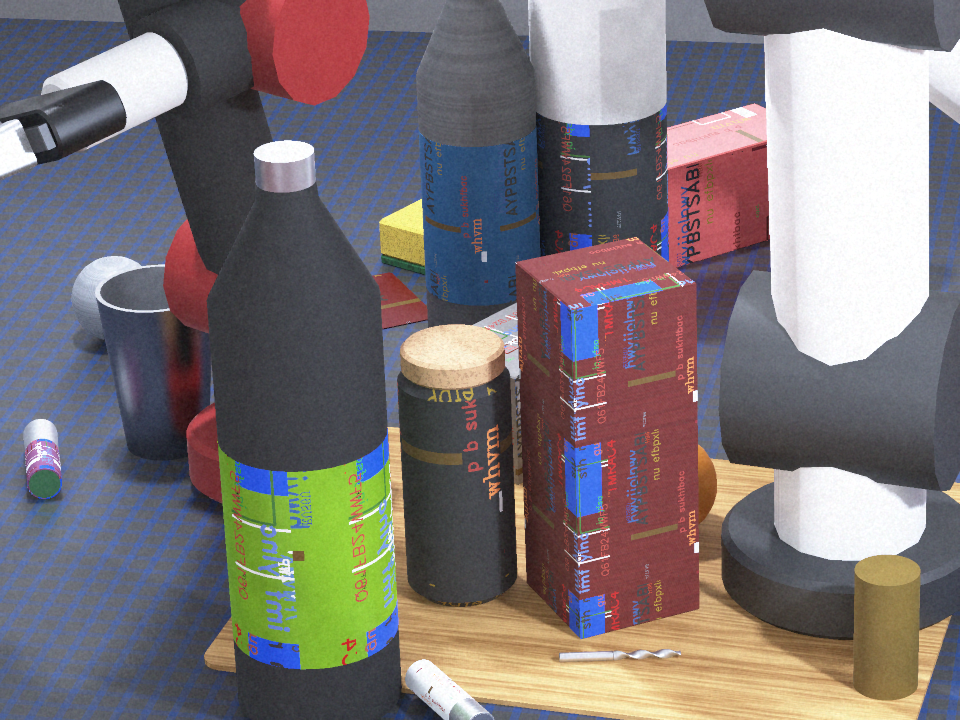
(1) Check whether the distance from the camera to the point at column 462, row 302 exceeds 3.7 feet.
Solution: Yes.
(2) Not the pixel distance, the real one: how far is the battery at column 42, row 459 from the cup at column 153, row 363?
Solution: ~0.3 feet.
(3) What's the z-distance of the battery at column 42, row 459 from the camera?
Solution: ~6.5 feet.
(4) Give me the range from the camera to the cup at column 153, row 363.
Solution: ~6.5 feet.
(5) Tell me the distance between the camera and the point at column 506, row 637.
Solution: ~5.9 feet.
